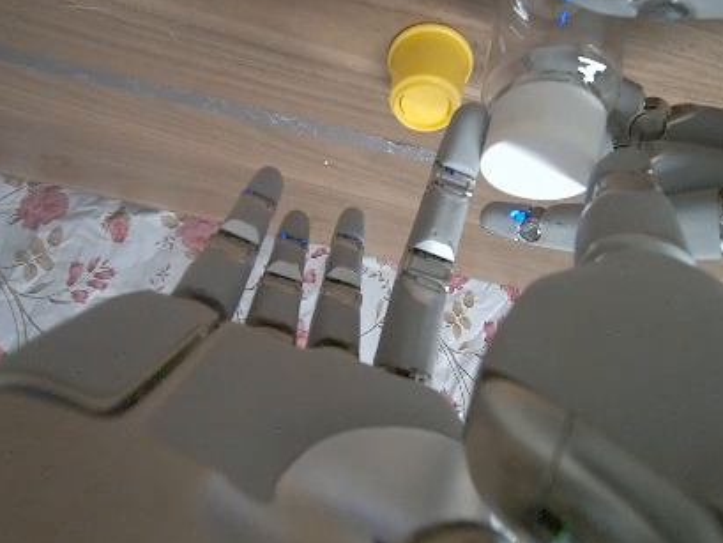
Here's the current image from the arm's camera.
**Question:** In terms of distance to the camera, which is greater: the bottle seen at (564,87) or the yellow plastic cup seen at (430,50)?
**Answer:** The yellow plastic cup

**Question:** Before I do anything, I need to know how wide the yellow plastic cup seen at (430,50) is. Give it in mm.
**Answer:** 47 mm

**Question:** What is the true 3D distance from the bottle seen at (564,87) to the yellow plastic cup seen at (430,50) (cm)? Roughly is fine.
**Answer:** 11 cm

